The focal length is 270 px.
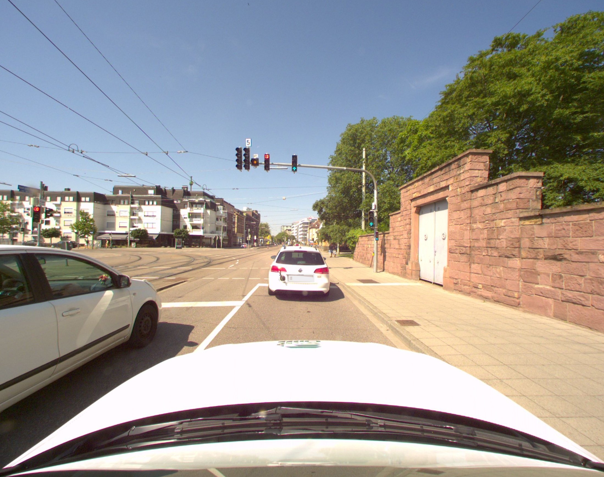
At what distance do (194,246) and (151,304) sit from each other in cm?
7017

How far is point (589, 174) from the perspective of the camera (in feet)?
34.7

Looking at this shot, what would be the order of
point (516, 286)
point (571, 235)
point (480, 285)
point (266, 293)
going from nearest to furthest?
point (571, 235) < point (516, 286) < point (480, 285) < point (266, 293)

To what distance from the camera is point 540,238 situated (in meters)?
5.23

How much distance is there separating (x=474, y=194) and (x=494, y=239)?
54.3 inches

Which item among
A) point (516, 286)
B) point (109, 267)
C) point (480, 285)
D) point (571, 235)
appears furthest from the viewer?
point (480, 285)

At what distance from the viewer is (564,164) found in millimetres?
11833

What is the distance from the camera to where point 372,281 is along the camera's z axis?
34.2 ft

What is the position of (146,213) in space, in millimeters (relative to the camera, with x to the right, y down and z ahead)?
(-37698, -5982, 63391)

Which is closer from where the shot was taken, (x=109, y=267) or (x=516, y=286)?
(x=109, y=267)

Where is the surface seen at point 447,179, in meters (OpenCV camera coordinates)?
(4.46, -1.80, 8.32)

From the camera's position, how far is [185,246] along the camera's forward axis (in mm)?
65058

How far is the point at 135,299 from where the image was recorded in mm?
3659

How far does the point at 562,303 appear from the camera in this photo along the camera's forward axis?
4.79 metres

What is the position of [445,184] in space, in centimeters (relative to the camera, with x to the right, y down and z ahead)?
(445, -166, 843)

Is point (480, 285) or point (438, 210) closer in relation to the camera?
point (480, 285)

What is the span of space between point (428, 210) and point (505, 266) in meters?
4.38

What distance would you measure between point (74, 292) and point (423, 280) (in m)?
10.5

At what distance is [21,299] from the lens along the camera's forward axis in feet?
7.83

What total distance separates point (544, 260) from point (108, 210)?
7800 centimetres

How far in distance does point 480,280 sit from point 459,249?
3.60 ft

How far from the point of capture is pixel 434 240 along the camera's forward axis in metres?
9.59

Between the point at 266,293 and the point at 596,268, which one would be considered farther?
the point at 266,293
